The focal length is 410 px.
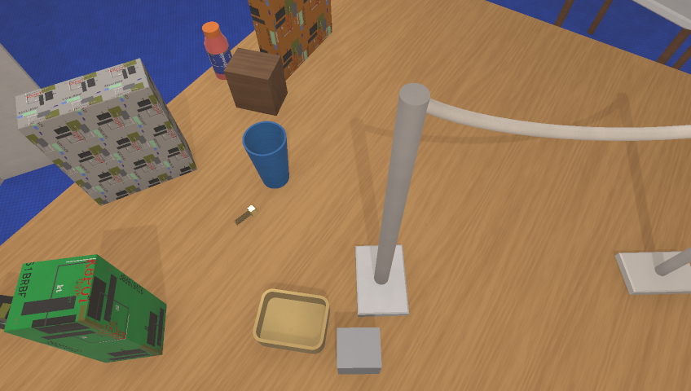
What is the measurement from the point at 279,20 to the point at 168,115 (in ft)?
0.832

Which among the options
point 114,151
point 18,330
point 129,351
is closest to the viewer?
point 18,330

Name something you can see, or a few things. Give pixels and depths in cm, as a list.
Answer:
- box [107, 131]: 56.9 cm
- block [358, 350]: 50.4 cm
- bottle [217, 48]: 75.8 cm

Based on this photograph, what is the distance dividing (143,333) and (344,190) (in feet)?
1.163

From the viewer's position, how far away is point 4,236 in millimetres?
1410

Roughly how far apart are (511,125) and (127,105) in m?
0.488

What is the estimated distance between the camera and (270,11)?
690 millimetres

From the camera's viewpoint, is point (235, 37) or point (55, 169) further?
point (235, 37)

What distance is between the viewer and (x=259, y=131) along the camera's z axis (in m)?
0.637

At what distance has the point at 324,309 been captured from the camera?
0.584 metres

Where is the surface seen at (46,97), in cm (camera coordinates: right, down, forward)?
(-39.1, -12.8, 53.6)

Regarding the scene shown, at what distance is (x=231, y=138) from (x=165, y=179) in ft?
0.446

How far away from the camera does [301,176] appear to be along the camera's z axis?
70.3 centimetres

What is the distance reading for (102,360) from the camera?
0.539 metres

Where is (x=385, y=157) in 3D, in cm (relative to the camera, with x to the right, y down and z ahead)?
(6.9, -6.6, 72.0)

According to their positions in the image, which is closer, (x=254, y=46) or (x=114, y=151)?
(x=114, y=151)

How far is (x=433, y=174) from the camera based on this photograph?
0.701 metres

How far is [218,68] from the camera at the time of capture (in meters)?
0.796
